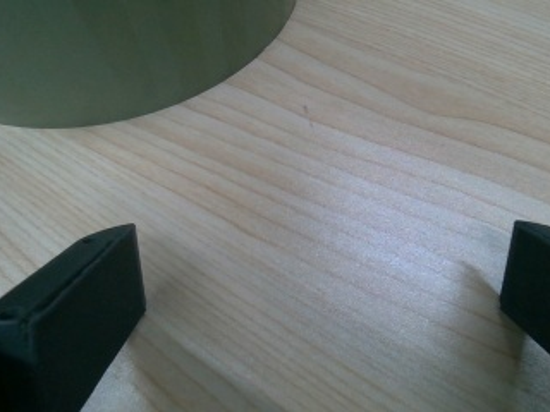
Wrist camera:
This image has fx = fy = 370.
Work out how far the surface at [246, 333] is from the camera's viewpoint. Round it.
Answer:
The estimated depth of the surface at [246, 333] from the camera is 9 centimeters.
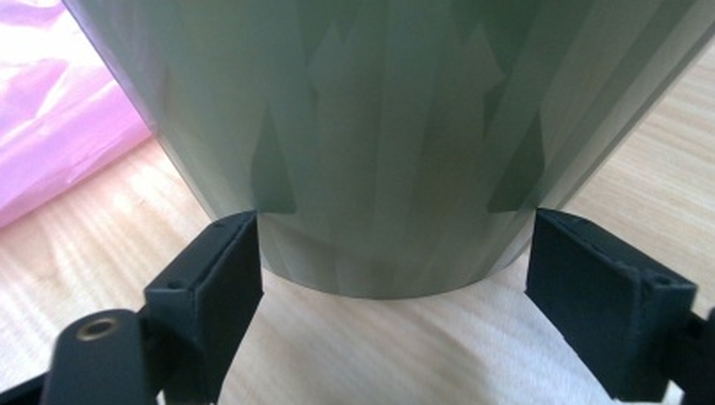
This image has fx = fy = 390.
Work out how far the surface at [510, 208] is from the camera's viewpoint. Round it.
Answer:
The estimated depth of the surface at [510, 208] from the camera is 8 centimeters.
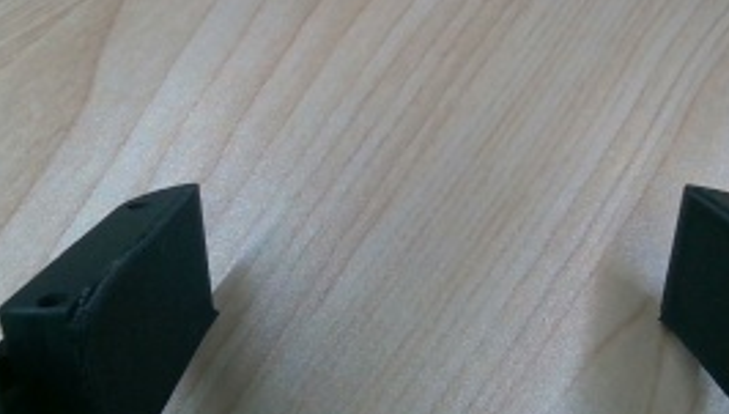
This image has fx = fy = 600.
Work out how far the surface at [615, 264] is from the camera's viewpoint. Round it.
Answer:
The estimated depth of the surface at [615, 264] from the camera is 10 centimeters.
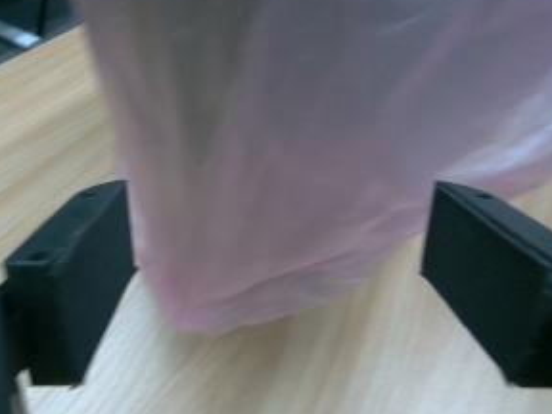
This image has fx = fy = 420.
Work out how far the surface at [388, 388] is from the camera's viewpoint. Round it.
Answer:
The estimated depth of the surface at [388, 388] from the camera is 21 centimeters.
